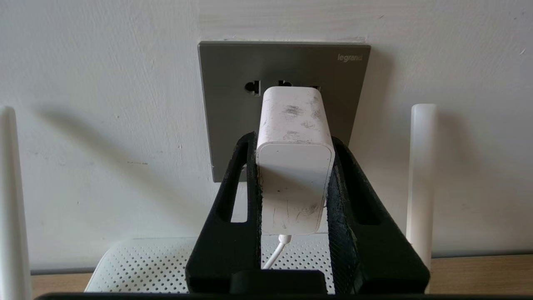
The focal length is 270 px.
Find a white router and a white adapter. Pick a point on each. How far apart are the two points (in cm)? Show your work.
White router: pixel (145, 266), depth ≈ 19.3 cm
White adapter: pixel (293, 166), depth ≈ 10.4 cm
Difference in the image plane ≈ 12.4 cm
Depth difference = 19.3 - 10.4 = 8.9 cm
Total distance = √(difference in the image plane² + depth difference²) = √(12.4² + 8.9²) = 15.3 cm
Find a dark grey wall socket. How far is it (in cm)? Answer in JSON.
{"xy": [232, 103], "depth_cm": 15.1}
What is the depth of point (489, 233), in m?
0.242
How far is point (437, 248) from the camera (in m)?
0.243
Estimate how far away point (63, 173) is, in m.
0.180
